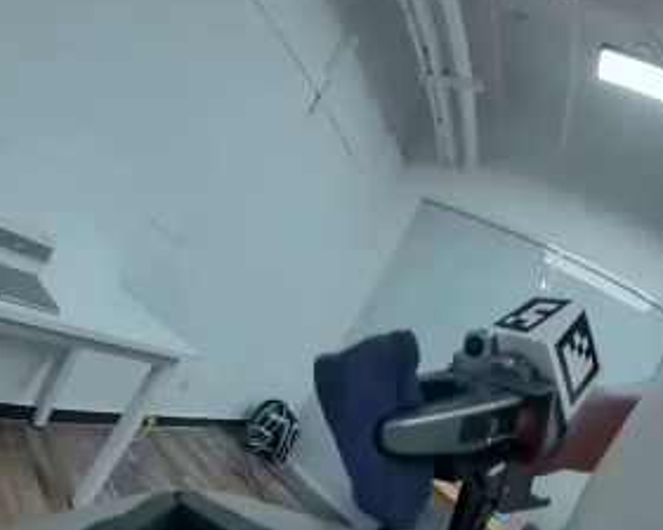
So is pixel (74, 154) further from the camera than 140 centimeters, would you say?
no
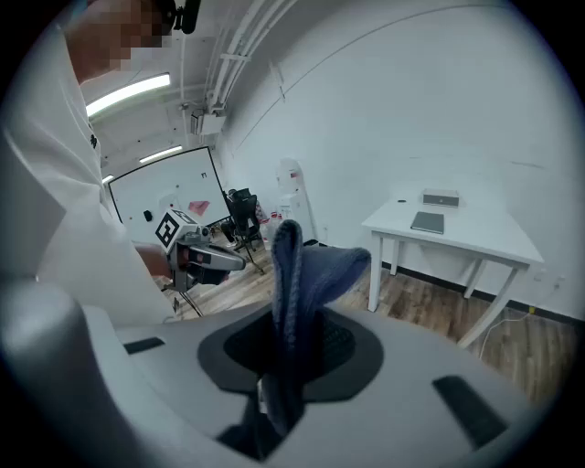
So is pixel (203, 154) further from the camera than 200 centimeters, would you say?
no
